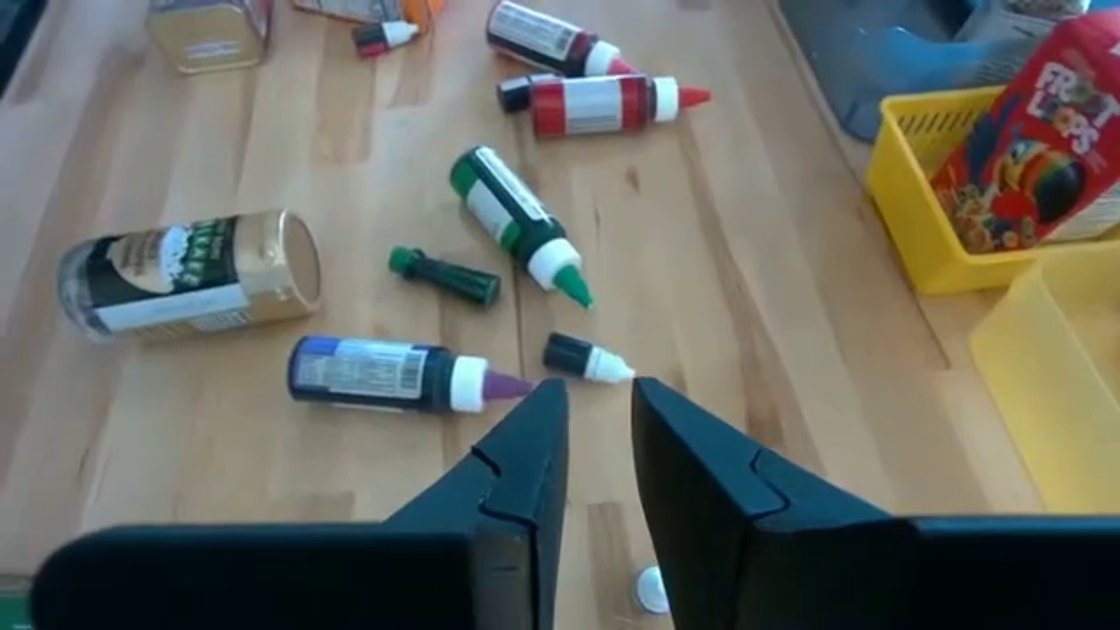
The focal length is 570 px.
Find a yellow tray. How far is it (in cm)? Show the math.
Position in the image: (1047, 333)
Edge pixels: (1045, 258), (1045, 503)
Size in pixels = 503 - 258 = 245 px
Real size ~ 11.7 cm
Distance = focal length * real size / size in pixels = 570 * 11.7 / 245 = 27.2 cm
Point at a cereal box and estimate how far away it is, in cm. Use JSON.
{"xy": [1024, 181], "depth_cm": 28.4}
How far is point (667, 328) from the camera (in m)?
0.32
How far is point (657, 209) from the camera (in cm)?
35.8
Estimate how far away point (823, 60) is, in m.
0.39
